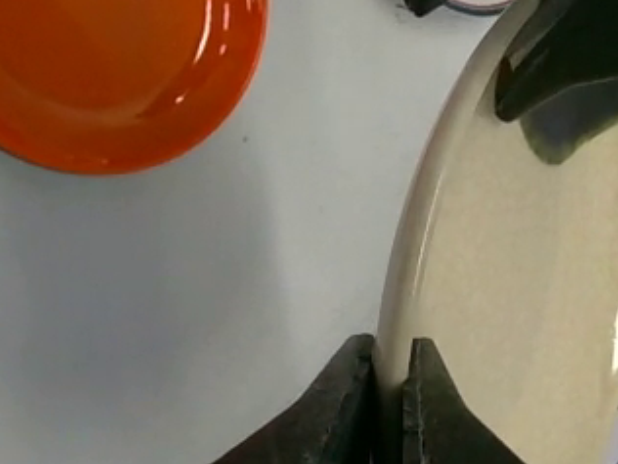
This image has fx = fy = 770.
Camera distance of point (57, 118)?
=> Looks like 33.5 cm.
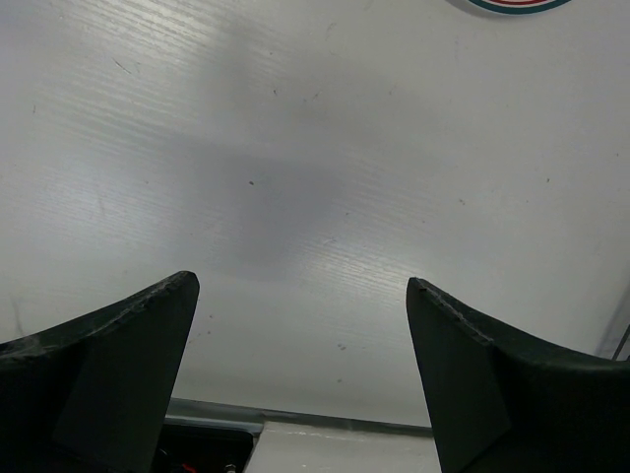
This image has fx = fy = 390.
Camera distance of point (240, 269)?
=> Looks like 29.0 cm.
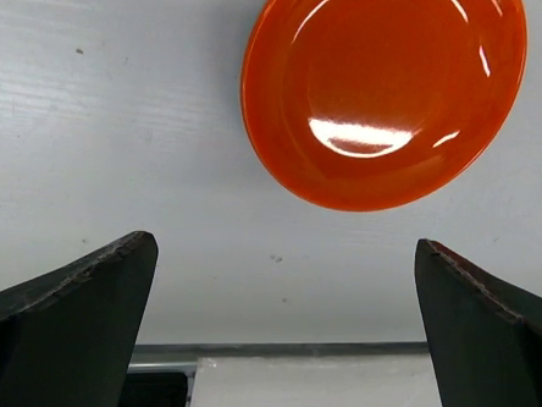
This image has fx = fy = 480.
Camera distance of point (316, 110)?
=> Looks like 25.4 cm.
